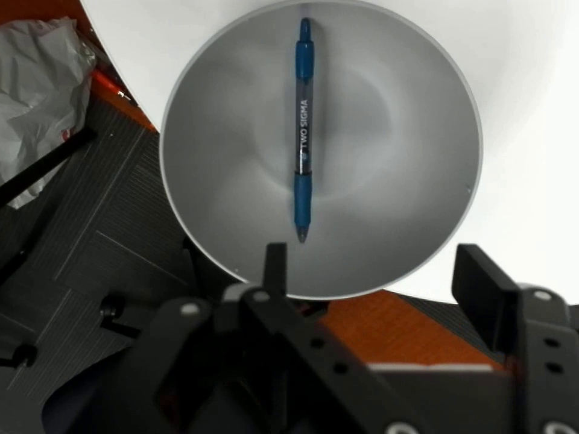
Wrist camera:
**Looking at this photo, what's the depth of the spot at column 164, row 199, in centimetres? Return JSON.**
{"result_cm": 121.3}

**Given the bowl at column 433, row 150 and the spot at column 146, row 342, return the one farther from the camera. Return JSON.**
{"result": "bowl at column 433, row 150"}

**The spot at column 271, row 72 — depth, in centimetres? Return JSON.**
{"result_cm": 26.6}

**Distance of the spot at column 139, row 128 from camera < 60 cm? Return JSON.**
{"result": false}

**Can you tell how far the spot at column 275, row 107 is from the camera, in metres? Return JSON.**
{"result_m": 0.284}

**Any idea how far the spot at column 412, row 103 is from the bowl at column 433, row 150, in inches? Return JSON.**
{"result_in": 1.3}

